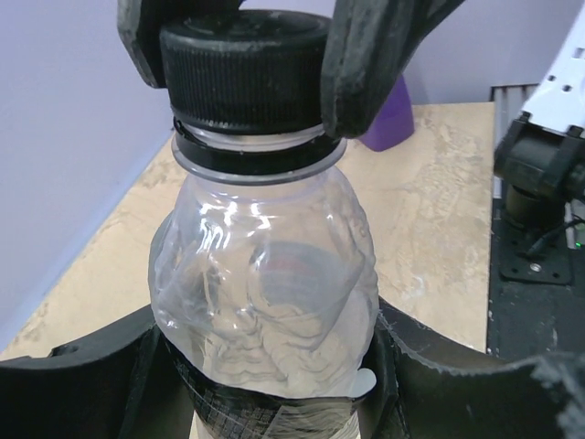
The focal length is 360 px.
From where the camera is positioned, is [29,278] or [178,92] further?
[29,278]

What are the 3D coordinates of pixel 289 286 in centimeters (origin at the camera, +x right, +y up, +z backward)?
(-0.2, -1.2, -6.9)

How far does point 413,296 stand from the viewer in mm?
439

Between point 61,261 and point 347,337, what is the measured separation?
77.3cm

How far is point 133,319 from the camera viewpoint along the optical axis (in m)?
0.09

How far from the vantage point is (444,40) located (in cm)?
59.2

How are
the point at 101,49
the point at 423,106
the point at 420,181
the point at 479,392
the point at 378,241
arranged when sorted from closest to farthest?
the point at 479,392
the point at 378,241
the point at 420,181
the point at 423,106
the point at 101,49

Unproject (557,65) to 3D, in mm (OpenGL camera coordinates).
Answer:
(242, 146, -329)

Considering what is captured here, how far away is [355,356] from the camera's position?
0.261 ft

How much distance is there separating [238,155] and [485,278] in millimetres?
444

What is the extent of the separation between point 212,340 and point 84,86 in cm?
81.2

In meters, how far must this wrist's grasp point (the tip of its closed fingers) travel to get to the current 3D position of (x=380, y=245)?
0.37

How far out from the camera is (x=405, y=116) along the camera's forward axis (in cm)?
59.2

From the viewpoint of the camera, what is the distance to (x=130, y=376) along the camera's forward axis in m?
0.07

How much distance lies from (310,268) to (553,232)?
0.47 metres

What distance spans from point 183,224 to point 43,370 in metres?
0.04

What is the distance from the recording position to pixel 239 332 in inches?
2.74

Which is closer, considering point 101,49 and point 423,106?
point 423,106

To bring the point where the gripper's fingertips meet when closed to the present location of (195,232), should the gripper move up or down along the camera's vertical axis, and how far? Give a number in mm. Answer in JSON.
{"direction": "up", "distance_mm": 22}

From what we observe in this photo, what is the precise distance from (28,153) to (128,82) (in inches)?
10.66

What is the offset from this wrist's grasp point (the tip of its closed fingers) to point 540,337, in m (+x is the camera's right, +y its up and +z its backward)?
(0.260, -0.096, -0.218)

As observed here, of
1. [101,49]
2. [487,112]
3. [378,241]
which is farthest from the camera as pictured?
[101,49]

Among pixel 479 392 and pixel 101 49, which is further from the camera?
pixel 101 49

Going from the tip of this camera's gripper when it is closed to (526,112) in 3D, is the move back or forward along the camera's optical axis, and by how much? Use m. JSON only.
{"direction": "forward", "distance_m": 0.206}

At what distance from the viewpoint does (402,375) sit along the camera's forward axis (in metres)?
0.07

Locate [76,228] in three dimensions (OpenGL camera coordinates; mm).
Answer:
(-445, -12, -708)

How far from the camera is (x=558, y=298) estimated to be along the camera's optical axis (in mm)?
384
